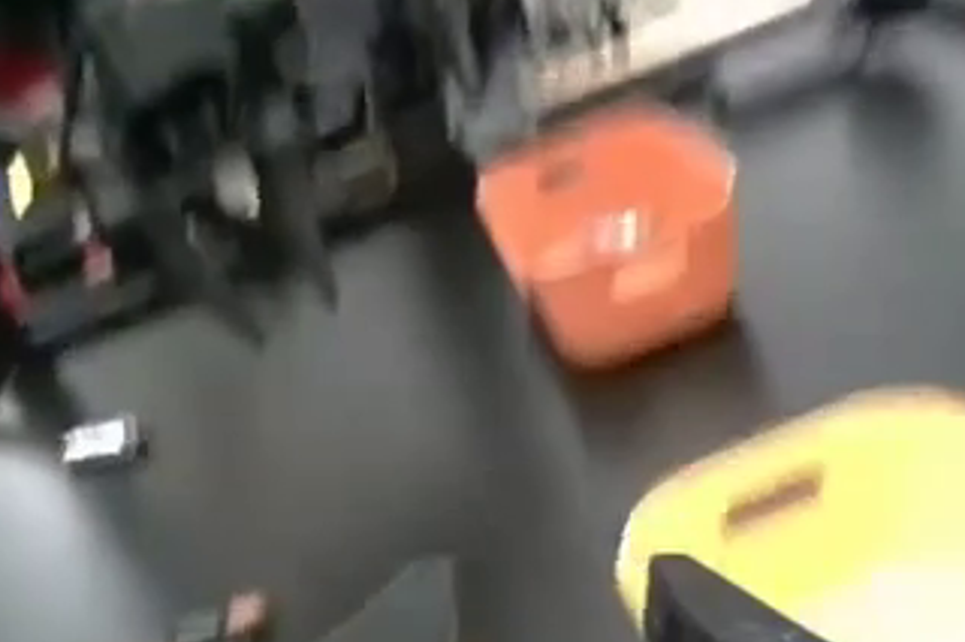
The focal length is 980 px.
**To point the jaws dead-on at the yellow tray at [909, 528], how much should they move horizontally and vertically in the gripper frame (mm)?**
right 128, then down 74

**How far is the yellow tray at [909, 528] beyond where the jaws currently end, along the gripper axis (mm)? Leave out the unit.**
169

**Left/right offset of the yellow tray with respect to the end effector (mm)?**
right 128

